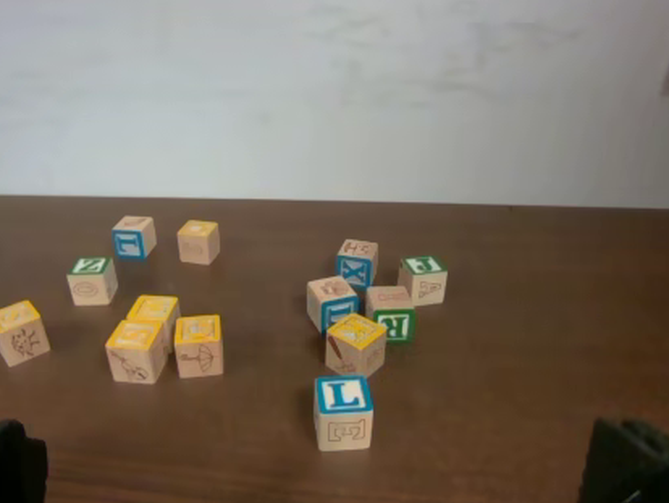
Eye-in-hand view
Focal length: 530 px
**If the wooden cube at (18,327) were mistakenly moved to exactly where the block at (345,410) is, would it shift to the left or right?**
right

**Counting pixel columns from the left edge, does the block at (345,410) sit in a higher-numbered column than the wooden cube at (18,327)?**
yes

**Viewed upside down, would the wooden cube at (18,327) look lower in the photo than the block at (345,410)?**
yes

